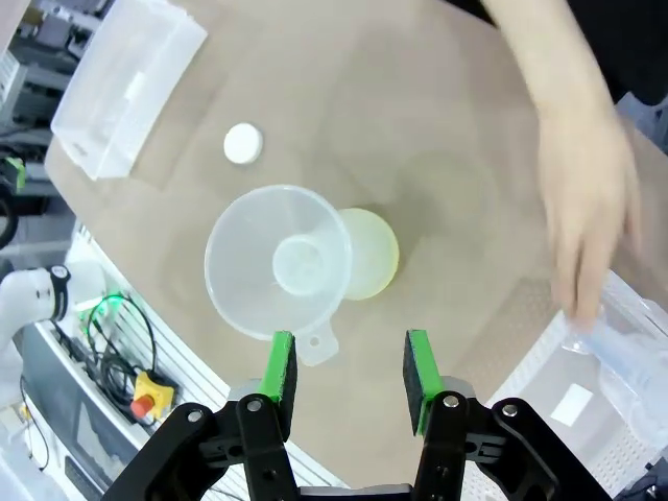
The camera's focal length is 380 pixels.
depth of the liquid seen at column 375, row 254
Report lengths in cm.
~41.9 cm
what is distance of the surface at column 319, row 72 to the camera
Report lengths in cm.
~44.0 cm
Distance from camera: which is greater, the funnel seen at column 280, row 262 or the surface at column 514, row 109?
The surface at column 514, row 109
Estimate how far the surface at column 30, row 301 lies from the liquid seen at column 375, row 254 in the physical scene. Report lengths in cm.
~66.4 cm
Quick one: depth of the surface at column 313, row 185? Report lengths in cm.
~45.1 cm
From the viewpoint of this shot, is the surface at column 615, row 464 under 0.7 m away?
Yep
